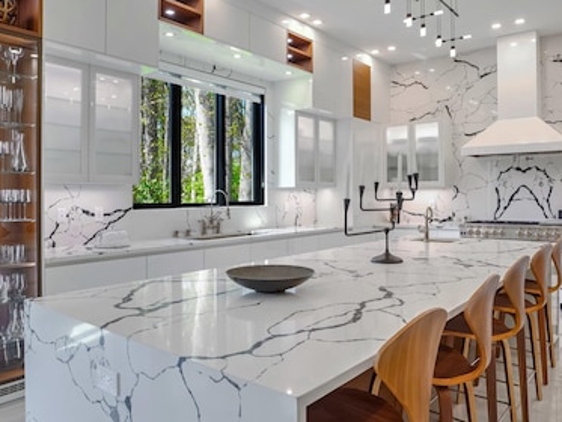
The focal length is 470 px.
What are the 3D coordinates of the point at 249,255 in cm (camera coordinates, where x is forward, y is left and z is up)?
(448, 29, -41)

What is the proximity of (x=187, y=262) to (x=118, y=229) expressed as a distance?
27.3 inches

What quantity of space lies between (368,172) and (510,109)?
191cm

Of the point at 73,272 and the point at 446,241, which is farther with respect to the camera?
the point at 446,241

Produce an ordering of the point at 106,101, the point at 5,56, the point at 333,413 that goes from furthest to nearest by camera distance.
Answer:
the point at 106,101 > the point at 5,56 > the point at 333,413

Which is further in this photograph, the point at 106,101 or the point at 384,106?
the point at 384,106

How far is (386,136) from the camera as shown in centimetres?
661

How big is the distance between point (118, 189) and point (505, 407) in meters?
3.26

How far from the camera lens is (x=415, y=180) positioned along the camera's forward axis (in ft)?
10.4

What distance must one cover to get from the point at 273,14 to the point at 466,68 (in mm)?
2974

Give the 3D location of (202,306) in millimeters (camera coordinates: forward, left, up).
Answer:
(1707, 277, -338)

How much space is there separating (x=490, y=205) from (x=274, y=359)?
5642 millimetres

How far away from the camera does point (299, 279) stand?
5.98 feet

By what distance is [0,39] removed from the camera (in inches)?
116

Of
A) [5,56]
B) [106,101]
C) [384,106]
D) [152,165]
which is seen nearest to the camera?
[5,56]

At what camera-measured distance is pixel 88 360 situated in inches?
58.6

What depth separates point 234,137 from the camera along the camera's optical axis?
208 inches

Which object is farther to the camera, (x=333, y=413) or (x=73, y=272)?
(x=73, y=272)

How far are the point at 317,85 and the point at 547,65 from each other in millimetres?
2873

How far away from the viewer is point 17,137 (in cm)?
309

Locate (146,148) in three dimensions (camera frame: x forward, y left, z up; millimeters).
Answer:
(4471, 1263, 597)

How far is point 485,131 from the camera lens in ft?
18.4

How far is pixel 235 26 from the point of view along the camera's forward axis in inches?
169
